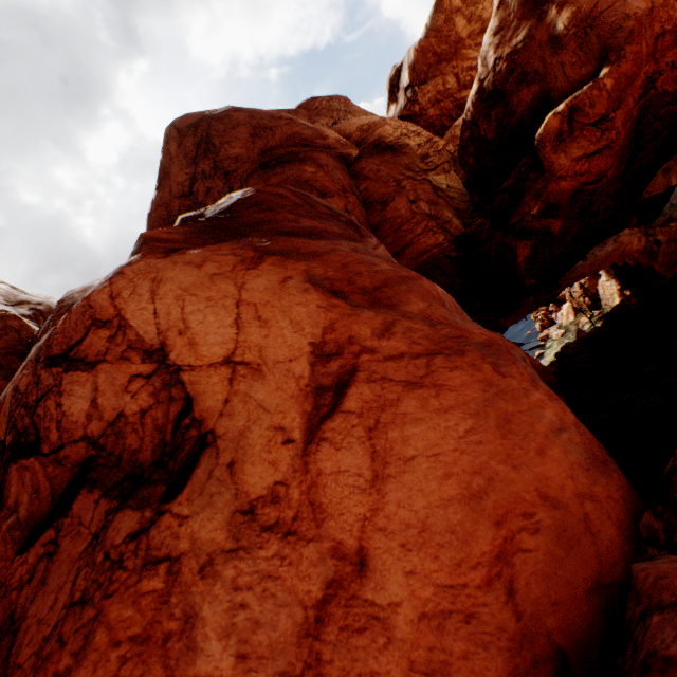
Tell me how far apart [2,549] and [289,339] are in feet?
25.4

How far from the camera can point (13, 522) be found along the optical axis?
7.59 metres

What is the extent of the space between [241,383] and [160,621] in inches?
161

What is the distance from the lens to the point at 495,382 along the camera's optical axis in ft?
25.3

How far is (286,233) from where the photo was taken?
11.5 metres

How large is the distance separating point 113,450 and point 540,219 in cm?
1933

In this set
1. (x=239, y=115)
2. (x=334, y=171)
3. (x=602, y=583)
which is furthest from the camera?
(x=239, y=115)

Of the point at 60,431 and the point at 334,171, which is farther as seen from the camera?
the point at 334,171

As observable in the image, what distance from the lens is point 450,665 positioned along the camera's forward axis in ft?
16.2

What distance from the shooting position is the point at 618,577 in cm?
597

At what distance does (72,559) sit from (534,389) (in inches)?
409

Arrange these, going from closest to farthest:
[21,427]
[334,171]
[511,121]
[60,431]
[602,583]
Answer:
[602,583] < [60,431] < [21,427] < [511,121] < [334,171]

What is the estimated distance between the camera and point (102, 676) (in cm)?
480

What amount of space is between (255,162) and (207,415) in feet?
65.0

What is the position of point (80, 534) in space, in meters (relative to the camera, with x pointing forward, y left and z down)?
(6.83, 5.20, 3.96)

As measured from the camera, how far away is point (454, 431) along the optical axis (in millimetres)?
6777

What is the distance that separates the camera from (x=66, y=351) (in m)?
8.38

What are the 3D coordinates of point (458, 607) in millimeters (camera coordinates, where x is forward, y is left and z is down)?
(5297, -1879, 4213)

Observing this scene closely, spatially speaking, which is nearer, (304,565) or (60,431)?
(304,565)

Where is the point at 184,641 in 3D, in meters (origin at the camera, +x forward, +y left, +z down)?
(4.88, 2.22, 4.37)

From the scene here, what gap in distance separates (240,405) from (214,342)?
1.66 metres

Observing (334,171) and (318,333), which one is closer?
(318,333)

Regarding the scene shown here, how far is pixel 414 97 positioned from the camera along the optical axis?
32.0 meters
